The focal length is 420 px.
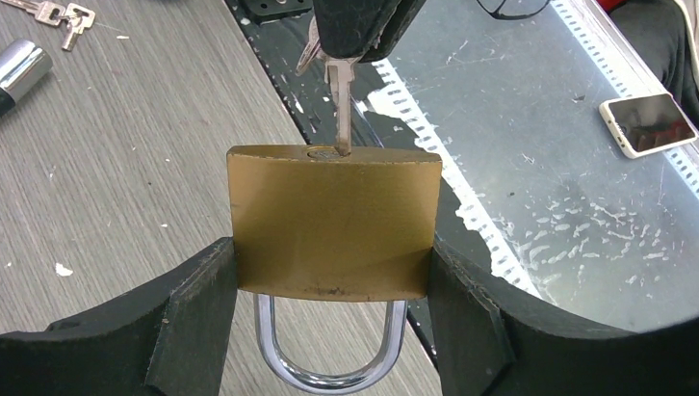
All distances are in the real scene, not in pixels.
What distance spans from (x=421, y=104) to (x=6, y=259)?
0.349 m

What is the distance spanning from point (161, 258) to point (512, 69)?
43.5 centimetres

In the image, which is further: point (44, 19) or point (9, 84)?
point (44, 19)

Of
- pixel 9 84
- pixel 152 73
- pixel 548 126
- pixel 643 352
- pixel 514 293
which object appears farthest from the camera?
pixel 548 126

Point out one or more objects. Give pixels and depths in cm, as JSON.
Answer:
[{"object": "wood table", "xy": [122, 179], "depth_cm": 27.7}, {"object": "key", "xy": [341, 101], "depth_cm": 12.7}, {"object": "closed shackle", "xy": [328, 356], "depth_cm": 28.5}]

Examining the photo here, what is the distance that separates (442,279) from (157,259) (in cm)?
21.0

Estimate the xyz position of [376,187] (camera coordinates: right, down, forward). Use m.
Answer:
(0.008, -0.003, 0.125)

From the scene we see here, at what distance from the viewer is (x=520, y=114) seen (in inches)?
18.49

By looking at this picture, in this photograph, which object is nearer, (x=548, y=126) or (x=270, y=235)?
(x=270, y=235)

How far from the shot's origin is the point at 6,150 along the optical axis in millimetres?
255

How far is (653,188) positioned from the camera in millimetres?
516

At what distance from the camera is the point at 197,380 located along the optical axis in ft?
0.335

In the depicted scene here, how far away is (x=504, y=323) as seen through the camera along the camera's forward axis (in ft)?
0.261

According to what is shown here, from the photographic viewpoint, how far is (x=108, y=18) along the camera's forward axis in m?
0.319

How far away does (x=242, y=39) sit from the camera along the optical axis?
0.362 m

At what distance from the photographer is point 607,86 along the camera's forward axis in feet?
1.867

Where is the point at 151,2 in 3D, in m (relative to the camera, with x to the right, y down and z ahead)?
(-0.165, -0.163, 0.340)

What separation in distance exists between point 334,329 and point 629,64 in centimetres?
60.9
